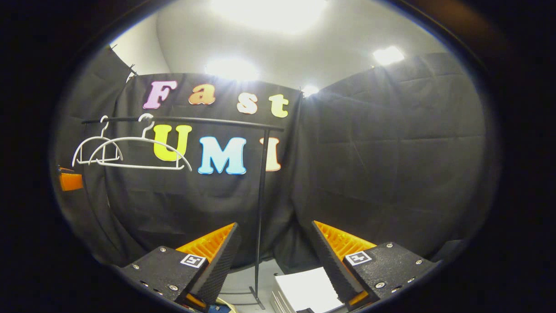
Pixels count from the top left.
**Question:** how far away is point column 211, row 110 from the camera in this shot
In mm, please. Leave out the unit.
**Answer:** 1049

**Question:** Determine whether the rail at column 209, row 122 or point column 242, row 49 is closer to the camera.
**Answer:** rail at column 209, row 122

**Question:** Which one is more in the foreground, point column 364, row 94 or point column 285, row 142?
**Answer:** point column 364, row 94

